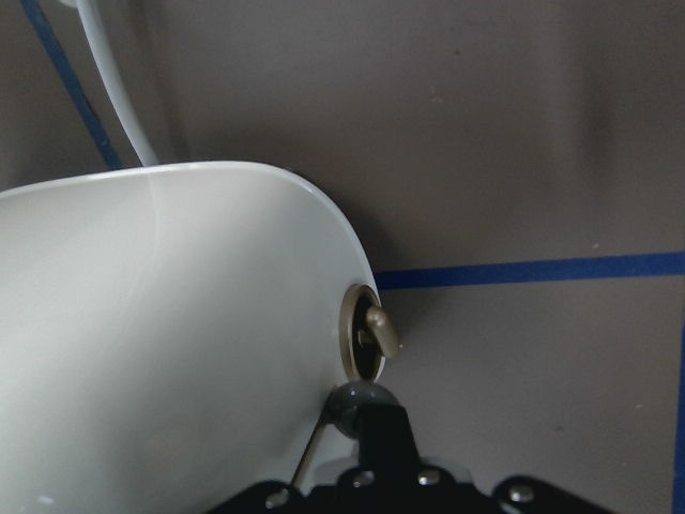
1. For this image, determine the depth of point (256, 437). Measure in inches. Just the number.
5.3
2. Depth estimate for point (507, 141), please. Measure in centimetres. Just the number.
17.8
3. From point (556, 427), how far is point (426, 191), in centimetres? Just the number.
13.9
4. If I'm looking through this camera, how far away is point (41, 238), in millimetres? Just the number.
173
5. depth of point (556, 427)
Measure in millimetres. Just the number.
244
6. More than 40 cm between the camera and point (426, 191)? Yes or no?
No
